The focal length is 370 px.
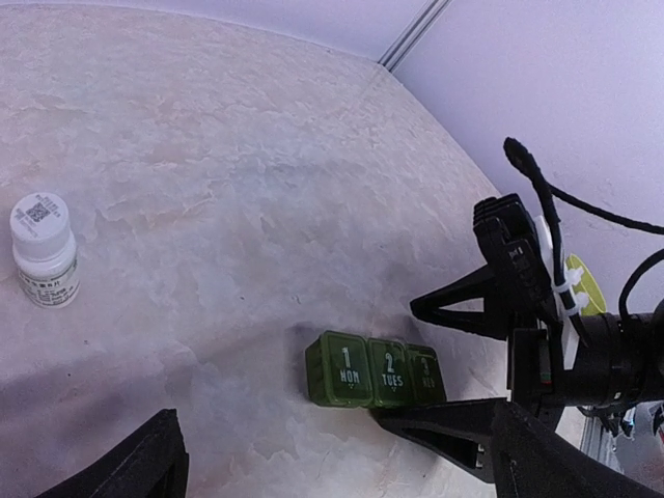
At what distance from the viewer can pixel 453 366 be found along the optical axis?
0.269 meters

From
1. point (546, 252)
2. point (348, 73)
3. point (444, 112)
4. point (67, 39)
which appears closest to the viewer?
point (546, 252)

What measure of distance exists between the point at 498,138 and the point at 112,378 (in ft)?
2.501

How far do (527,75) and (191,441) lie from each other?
789 mm

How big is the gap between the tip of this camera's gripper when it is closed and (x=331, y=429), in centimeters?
9.9

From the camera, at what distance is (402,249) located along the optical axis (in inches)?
12.72

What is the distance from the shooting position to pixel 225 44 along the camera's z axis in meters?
0.387

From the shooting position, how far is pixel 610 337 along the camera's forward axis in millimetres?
160

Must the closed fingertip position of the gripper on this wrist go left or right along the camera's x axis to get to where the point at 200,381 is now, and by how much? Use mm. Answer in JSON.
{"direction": "left", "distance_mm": 64}

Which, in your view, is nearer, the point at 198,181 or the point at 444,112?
the point at 198,181

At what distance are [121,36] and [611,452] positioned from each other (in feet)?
2.490

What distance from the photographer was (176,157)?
236 millimetres

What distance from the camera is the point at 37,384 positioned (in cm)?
11.2

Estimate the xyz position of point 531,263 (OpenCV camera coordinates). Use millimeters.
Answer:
(88, 6, 146)

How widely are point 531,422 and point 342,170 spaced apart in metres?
0.301

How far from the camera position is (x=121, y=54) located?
267mm

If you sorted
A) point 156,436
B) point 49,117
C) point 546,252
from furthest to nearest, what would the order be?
point 49,117 > point 546,252 > point 156,436

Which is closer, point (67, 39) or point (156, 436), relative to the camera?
point (156, 436)

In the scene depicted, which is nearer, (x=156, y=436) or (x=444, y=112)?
(x=156, y=436)

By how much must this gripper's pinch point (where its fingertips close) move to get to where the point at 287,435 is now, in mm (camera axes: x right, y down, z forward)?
(-24, 42, 72)

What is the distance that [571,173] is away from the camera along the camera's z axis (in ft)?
1.980

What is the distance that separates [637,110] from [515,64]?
0.879 ft

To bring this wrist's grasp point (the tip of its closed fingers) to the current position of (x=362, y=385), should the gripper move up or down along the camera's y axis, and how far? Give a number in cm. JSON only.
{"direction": "down", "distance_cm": 2.0}

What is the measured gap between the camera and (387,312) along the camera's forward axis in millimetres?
263

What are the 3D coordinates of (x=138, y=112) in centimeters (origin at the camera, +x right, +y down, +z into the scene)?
(-14.8, -10.4, 23.9)

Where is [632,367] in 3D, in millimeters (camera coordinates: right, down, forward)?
(167, 66, 149)

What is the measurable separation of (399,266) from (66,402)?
0.852 ft
